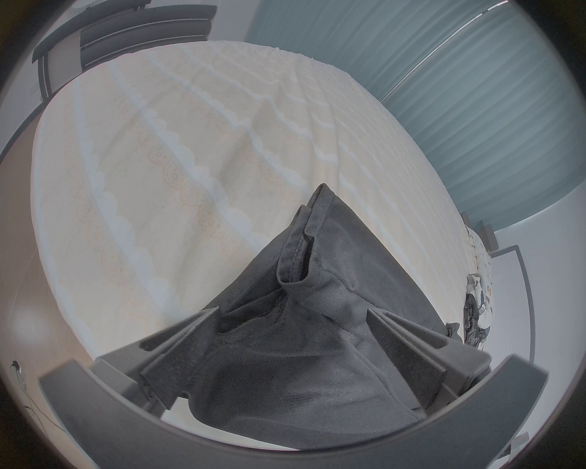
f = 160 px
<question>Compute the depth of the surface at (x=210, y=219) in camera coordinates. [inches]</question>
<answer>4.4 inches.</answer>
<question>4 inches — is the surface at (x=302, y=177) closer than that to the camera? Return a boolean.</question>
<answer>False</answer>
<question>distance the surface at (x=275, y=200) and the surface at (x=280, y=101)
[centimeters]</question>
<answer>19.1 centimeters.</answer>
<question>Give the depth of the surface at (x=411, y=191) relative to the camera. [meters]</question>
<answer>0.331 meters.</answer>
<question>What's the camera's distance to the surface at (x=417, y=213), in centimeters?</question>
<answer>30.8 centimeters.</answer>
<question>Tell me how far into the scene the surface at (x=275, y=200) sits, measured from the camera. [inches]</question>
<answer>5.7 inches.</answer>
